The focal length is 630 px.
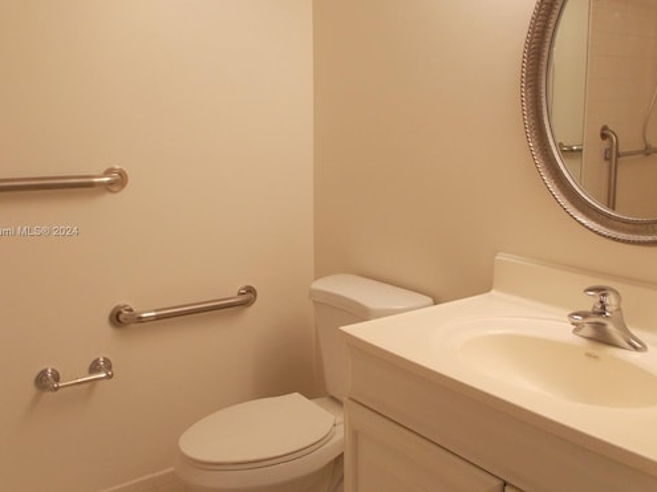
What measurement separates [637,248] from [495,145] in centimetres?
43

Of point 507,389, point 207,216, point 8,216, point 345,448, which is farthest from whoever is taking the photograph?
point 207,216

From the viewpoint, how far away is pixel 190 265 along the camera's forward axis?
2.02m

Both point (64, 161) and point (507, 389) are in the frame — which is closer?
point (507, 389)

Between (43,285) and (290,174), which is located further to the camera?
(290,174)

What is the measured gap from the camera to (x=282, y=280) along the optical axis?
2.23 m

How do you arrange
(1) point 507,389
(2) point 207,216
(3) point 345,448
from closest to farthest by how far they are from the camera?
(1) point 507,389, (3) point 345,448, (2) point 207,216

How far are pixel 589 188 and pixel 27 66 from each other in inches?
57.2

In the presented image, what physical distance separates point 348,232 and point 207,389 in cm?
71

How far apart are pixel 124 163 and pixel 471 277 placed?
1051 mm

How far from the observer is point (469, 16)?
1.58 metres

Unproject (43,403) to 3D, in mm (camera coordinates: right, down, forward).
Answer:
(-825, 456, 1839)

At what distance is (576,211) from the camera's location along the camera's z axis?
54.2 inches

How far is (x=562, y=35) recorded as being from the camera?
1.38m

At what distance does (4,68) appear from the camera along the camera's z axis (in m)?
1.65

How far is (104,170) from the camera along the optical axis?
72.0 inches

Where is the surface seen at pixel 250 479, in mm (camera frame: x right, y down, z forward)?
(-193, 577, 1573)

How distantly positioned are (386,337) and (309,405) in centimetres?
67

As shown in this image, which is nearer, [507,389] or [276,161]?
[507,389]

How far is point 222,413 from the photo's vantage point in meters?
1.81

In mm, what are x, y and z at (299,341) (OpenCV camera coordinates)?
(-107, 349, 2318)

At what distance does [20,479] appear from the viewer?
1839mm

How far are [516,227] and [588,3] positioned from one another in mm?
522
